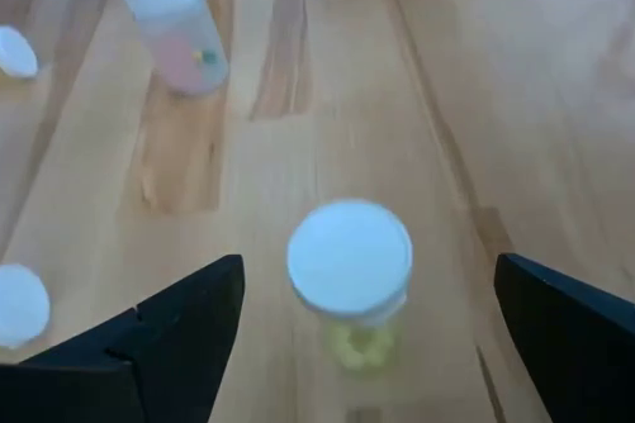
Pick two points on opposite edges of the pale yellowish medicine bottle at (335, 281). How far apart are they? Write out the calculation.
True size ≈ 2.5 cm
Edge pixels: (289, 273), (405, 294)
Size in the image = √((405 − 289)² + (294 − 273)²) = 118 px
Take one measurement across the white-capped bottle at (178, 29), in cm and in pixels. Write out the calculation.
True size ≈ 3.2 cm
Edge pixels: (147, 44), (211, 15)
Size in the image = √((211 − 147)² + (44 − 15)²) = 70 px
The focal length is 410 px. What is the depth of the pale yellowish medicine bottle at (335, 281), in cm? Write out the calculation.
Distance from the camera = focal length × true size ÷ size in the image = 410 × 2.5 ÷ 118 = 8.7 cm
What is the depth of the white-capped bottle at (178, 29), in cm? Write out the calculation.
Distance from the camera = focal length × true size ÷ size in the image = 410 × 3.2 ÷ 70 = 18.7 cm
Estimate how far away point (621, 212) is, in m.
0.15
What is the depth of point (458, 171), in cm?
17.1
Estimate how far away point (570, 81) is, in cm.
19.6
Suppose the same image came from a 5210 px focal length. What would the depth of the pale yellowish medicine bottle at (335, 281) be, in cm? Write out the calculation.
Distance from the camera = focal length × true size ÷ size in the image = 5210 × 2.5 ÷ 118 = 110.4 cm
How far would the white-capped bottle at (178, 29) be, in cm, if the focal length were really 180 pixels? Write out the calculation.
Distance from the camera = focal length × true size ÷ size in the image = 180 × 3.2 ÷ 70 = 8.2 cm
